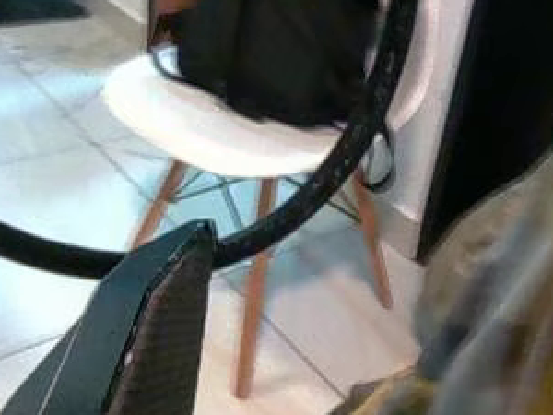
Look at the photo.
From this vantage point, how far off is the spot at pixel (174, 176), in cm? Round it. Answer in JSON. Answer: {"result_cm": 122}
Tell which is farther away: the spot at pixel (198, 296) or the spot at pixel (166, 94). Answer in JSON. Answer: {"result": "spot at pixel (166, 94)"}
Guess how far the spot at pixel (329, 356) is from the lens. Give it in cm. Round it. Answer in JSON. Answer: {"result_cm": 124}
Can you measure the spot at pixel (270, 386) to the spot at pixel (329, 356), in cm? Round it. Answer in JSON. Answer: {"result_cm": 11}
I want to know how far the spot at pixel (236, 85) is from the camera. Give it in cm. Round it. Answer in JSON. Answer: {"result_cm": 107}
How far does the spot at pixel (236, 100) lie from the point of view of this shot, in cm? Round it. Answer in JSON. Answer: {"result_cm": 108}
